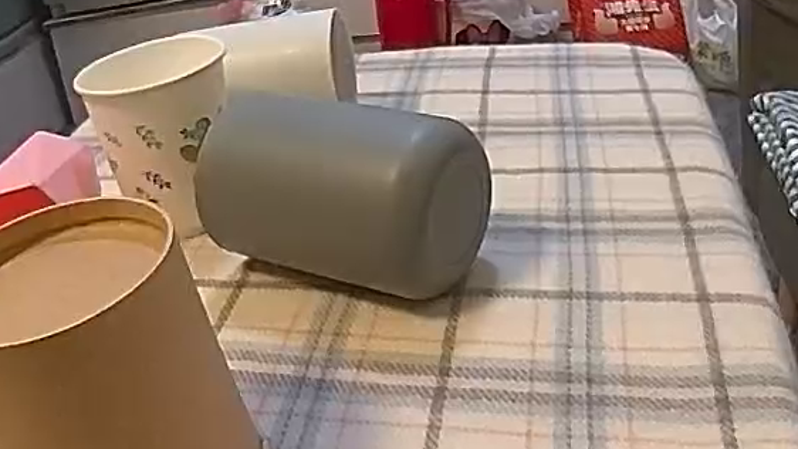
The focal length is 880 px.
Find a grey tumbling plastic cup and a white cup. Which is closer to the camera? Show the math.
Grey tumbling plastic cup: at (347, 193), depth ~ 31.2 cm
White cup: at (149, 97), depth ~ 35.8 cm
Compare the depths: 31.2 < 35.8
Closer to the camera: grey tumbling plastic cup
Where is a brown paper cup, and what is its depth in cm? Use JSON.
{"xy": [94, 385], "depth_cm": 20.3}
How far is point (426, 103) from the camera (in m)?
0.506
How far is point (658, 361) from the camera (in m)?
0.296
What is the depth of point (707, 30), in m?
1.715
